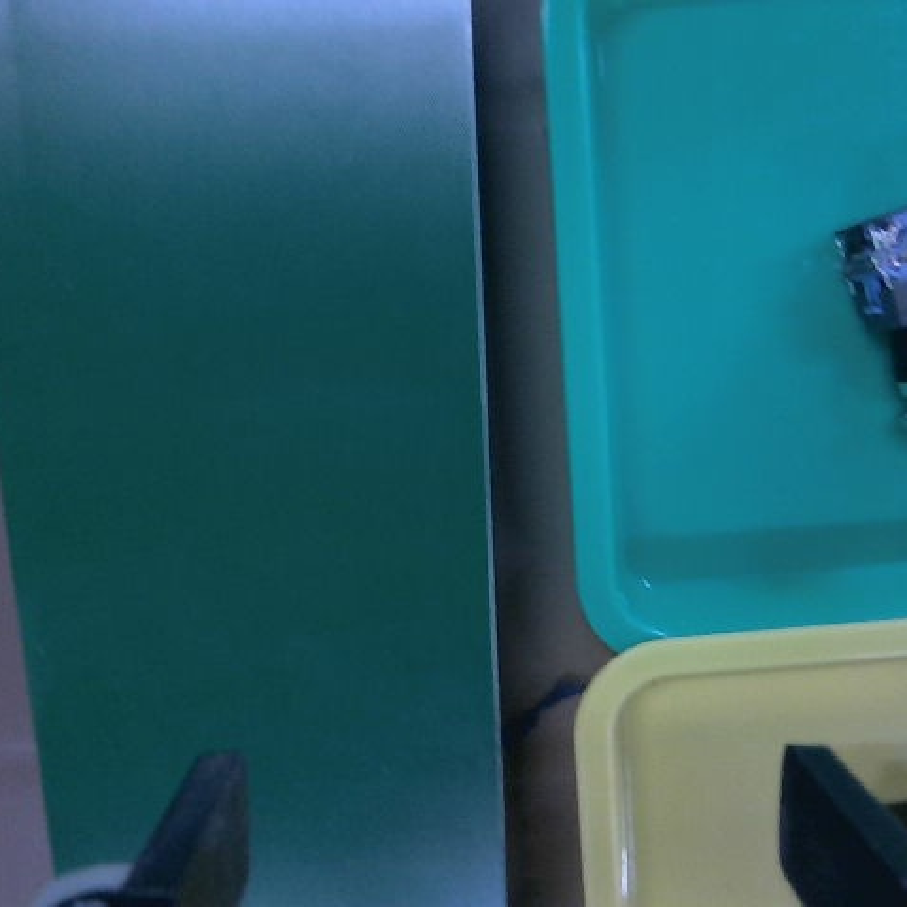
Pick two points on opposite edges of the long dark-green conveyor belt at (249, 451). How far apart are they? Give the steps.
Real span ~ 14.6 cm
Edge pixels: (0, 461), (483, 442)
Span in pixels = sqrt((483 - 0)**2 + (461 - 442)**2) = 483 px
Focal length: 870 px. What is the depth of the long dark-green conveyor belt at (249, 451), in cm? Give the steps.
Depth = focal length * real span / span in pixels = 870 * 14.6 / 483 = 26.3 cm
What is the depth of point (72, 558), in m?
0.268
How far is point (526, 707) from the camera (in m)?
0.354
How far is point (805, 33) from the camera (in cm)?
31.2
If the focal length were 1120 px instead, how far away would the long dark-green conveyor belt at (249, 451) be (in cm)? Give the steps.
Depth = focal length * real span / span in pixels = 1120 * 14.6 / 483 = 33.9 cm
